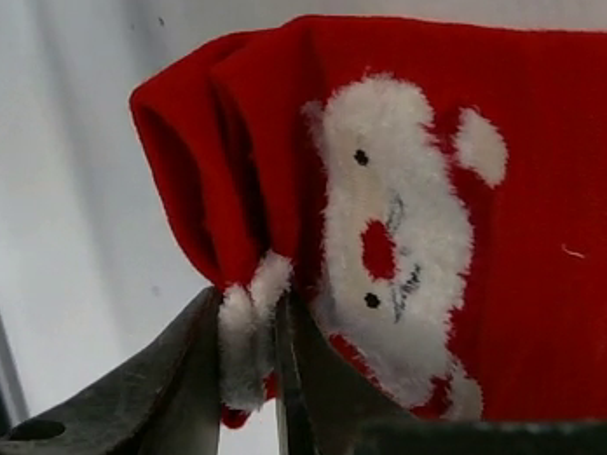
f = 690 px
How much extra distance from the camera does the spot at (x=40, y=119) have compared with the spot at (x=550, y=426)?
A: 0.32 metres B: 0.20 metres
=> B: 0.20 metres
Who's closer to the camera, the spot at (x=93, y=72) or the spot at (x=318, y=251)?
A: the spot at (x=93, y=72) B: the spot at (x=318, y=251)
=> B: the spot at (x=318, y=251)
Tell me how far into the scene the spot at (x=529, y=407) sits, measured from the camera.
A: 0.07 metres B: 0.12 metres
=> B: 0.12 metres
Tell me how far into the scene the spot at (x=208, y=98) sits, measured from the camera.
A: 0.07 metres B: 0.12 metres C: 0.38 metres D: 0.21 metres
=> B: 0.12 metres
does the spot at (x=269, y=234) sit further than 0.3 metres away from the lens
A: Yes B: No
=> B: No
